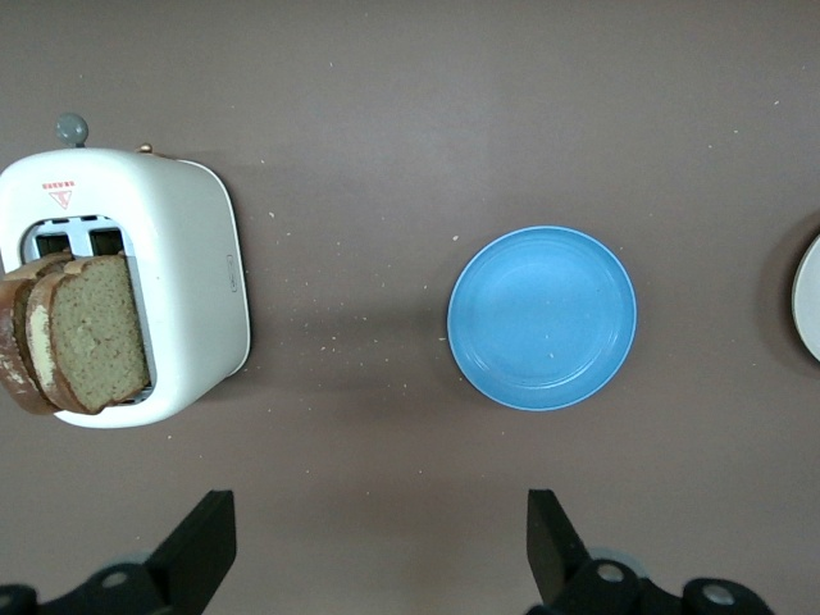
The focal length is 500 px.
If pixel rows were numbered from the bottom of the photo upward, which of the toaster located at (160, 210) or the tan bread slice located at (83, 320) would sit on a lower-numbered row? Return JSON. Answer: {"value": "the tan bread slice"}
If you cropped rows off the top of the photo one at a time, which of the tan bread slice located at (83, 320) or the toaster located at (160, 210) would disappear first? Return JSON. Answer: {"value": "the toaster"}
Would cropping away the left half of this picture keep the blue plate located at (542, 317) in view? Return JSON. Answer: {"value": "yes"}
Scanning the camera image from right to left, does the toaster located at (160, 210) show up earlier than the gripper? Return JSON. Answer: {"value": "no"}
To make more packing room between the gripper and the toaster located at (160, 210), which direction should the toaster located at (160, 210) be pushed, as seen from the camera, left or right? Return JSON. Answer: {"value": "left"}
